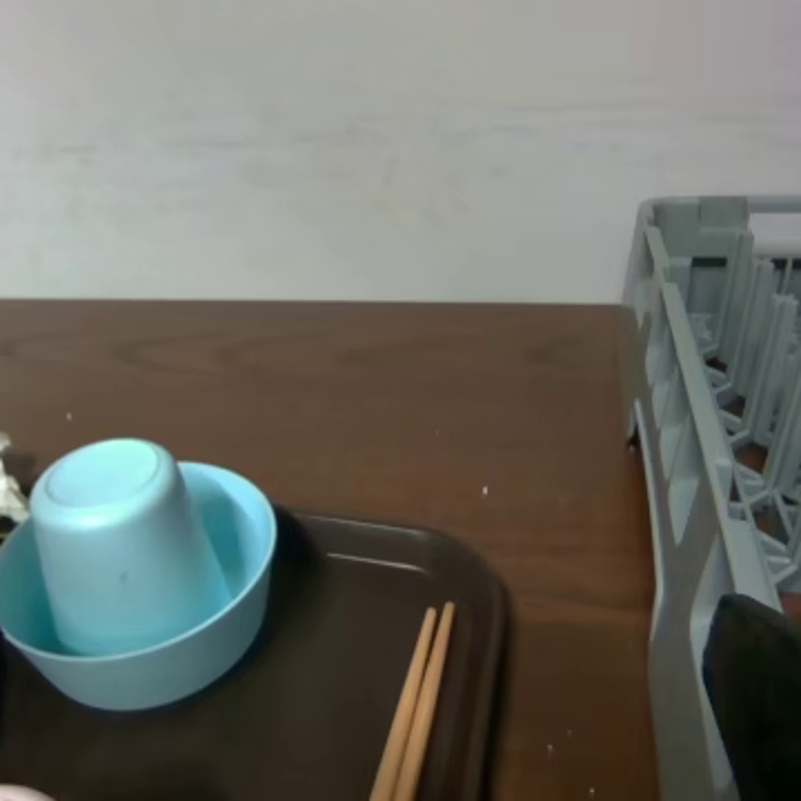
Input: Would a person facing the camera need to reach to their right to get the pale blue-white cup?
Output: yes
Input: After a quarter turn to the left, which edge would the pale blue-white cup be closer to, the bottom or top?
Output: bottom
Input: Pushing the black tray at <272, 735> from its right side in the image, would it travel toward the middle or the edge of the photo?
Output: the edge
